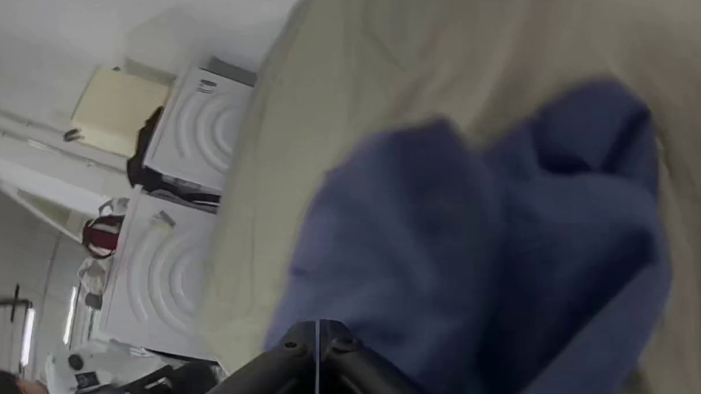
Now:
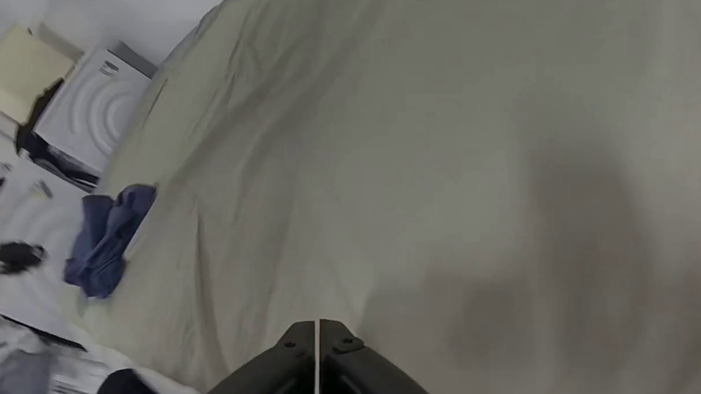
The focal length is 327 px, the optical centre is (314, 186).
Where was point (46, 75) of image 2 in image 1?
[144, 106]
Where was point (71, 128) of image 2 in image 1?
[180, 152]
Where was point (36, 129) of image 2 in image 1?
[145, 161]
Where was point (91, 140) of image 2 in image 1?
[204, 161]
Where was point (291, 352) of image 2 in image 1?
on the gripper
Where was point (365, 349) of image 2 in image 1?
on the gripper
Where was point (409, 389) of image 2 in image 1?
on the gripper
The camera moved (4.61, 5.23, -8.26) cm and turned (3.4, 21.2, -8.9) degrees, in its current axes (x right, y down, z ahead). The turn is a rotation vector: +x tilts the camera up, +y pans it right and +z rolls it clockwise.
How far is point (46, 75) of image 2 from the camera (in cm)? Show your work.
Same point in image 1: (144, 106)
Lens distortion: too large to triangulate
Estimated depth ≈ 119.3 cm
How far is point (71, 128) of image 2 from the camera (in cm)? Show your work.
Same point in image 1: (180, 152)
Lens distortion: too large to triangulate
Estimated depth ≈ 106.7 cm
